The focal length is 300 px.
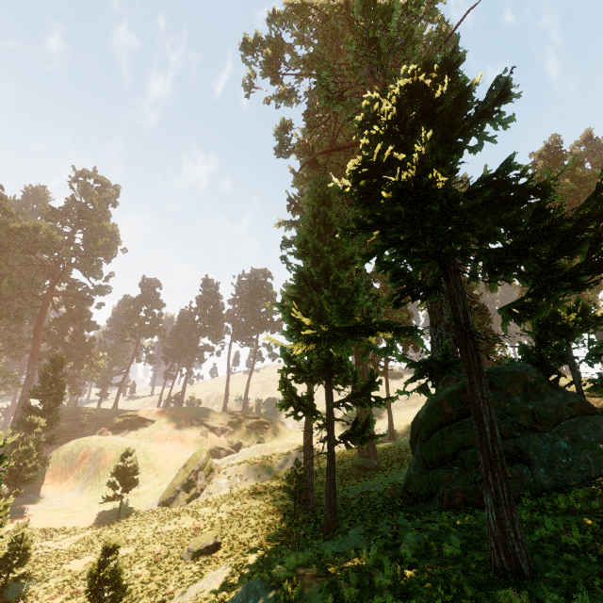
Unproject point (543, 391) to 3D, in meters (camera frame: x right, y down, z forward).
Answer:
(11.03, 4.11, 13.77)

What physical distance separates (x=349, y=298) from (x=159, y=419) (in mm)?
51552

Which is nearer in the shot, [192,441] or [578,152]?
[578,152]

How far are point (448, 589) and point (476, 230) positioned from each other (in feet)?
25.6

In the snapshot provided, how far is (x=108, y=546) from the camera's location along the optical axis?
13.0 meters

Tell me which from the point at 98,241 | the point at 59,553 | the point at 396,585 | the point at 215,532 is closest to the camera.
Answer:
the point at 396,585

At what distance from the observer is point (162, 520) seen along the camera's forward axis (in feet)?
77.7

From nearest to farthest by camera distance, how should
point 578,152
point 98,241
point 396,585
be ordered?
point 396,585 < point 578,152 < point 98,241

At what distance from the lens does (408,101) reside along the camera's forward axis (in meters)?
8.43

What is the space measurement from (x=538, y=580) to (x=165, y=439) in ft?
182

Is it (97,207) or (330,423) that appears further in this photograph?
(97,207)

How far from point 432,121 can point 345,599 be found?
11765mm

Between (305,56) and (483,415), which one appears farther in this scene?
(305,56)

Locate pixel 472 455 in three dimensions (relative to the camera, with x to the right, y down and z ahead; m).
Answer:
(7.62, 6.87, 13.44)

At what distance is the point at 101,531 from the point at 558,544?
3209 centimetres

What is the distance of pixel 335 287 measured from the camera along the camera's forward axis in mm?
19422

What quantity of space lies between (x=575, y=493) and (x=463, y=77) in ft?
49.8

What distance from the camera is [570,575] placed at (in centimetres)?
601

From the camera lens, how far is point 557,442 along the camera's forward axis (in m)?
12.1

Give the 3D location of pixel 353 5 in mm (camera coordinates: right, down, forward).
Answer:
(4322, -24494, 24922)

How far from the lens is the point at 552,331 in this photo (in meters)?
14.7

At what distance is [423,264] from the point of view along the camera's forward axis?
28.4ft

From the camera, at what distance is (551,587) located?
5867mm
